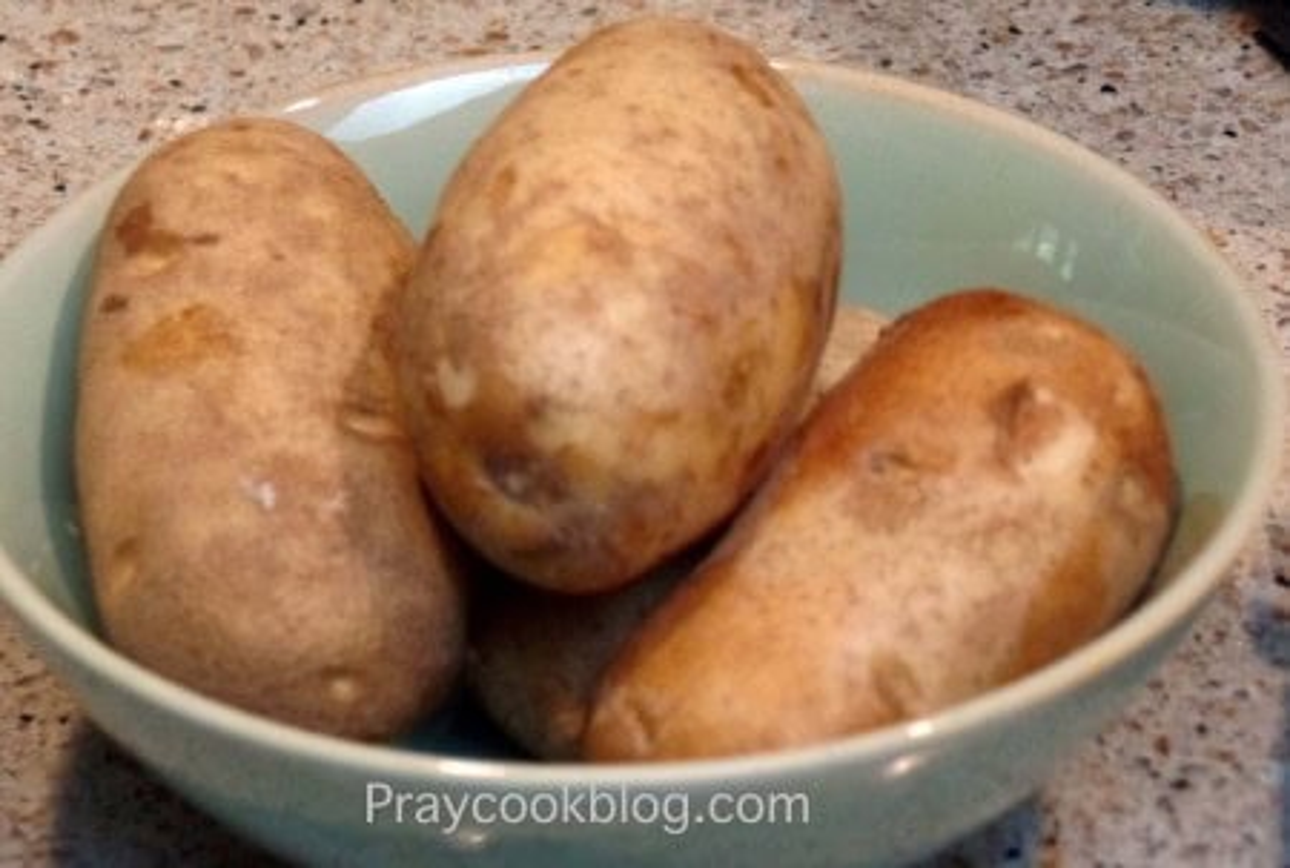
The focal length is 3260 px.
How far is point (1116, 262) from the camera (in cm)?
68.6
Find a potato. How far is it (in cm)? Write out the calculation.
Location: (259, 436)
Opposite edges: (207, 133), (316, 729)
Span in the image = √((316 − 207)² + (729 − 133)²) = 606 px
Real span ≈ 11.5 cm
Distance = focal length × real span ÷ span in the image = 3260 × 11.5 ÷ 606 = 61.9 cm
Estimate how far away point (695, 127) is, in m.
0.619
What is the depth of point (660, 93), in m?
0.626
